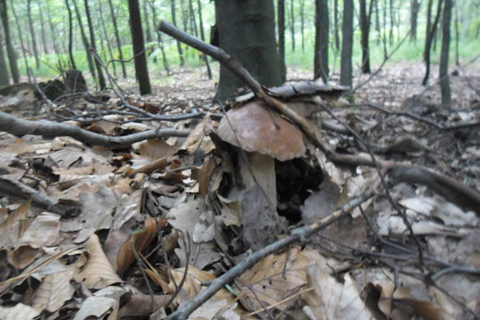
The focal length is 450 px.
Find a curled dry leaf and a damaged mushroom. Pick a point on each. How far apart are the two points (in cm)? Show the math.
Curled dry leaf: pixel (138, 243), depth ≈ 42.0 cm
Damaged mushroom: pixel (259, 166), depth ≈ 42.4 cm
Gap across the image ≈ 13.3 cm
Depth gap = 42.4 - 42.0 = 0.4 cm
Distance = √(gap across the image² + depth gap²) = √(13.3² + 0.4²) = 13.3 cm
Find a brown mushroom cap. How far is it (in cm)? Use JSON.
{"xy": [262, 132], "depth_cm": 38.5}
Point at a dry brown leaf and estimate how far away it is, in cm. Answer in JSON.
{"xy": [273, 280], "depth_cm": 38.5}
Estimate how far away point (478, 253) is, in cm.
40.9
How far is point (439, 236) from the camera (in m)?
0.443
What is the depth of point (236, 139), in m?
0.378
